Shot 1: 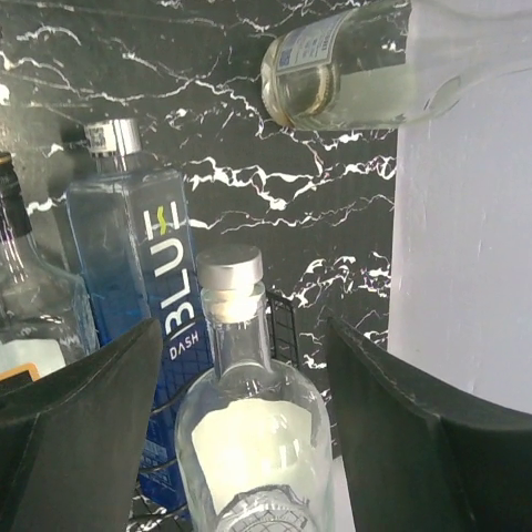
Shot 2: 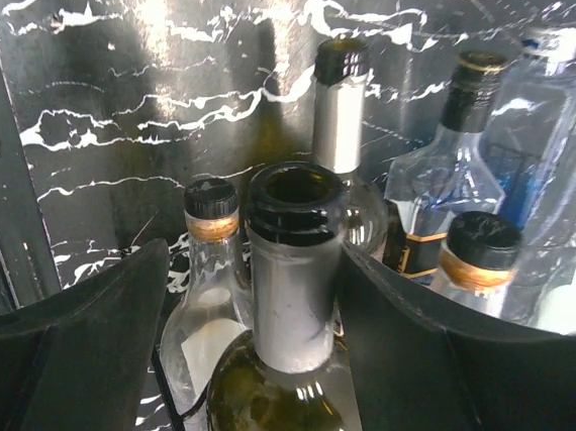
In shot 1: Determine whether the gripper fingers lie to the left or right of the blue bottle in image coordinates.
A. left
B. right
B
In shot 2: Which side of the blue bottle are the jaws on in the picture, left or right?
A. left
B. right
A
